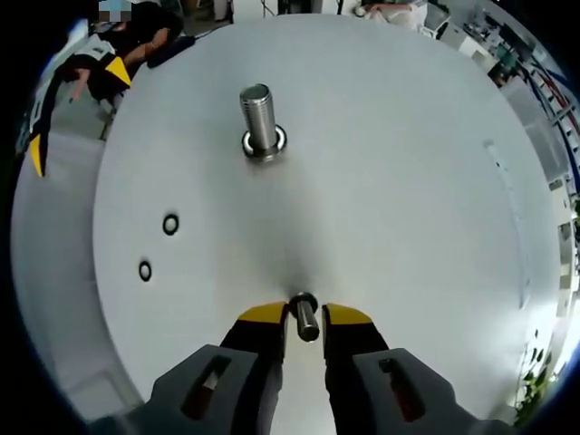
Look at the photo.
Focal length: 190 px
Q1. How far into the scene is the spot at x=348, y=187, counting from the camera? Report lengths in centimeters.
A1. approx. 15.0 cm

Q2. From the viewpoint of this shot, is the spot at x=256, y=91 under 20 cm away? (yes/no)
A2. yes

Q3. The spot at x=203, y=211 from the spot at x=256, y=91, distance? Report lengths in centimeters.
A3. approx. 10.0 cm

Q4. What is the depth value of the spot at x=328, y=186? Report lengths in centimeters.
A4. approx. 15.0 cm

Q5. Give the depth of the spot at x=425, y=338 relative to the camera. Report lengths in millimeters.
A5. approx. 122 mm

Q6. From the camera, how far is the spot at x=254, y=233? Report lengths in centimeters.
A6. approx. 14.1 cm

